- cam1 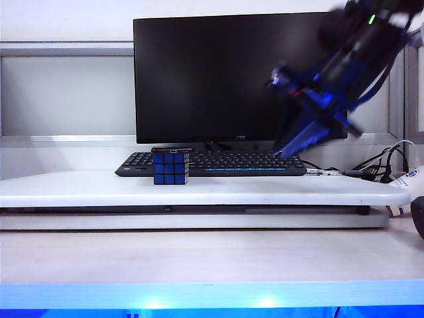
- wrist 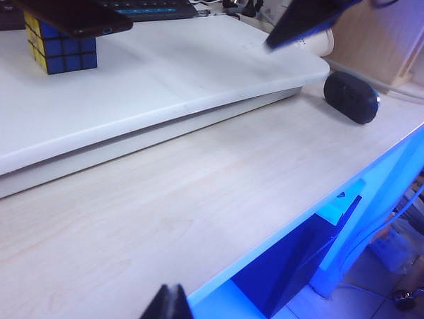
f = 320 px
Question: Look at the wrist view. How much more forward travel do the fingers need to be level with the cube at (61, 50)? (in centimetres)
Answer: 29.8

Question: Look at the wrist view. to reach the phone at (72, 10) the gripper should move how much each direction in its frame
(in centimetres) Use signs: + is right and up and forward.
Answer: (-12.8, 5.7, 29.5)

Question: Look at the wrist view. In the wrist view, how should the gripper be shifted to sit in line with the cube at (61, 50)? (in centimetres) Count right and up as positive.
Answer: (-14.9, 1.7)

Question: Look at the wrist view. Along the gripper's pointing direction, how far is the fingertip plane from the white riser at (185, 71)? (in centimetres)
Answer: 35.5

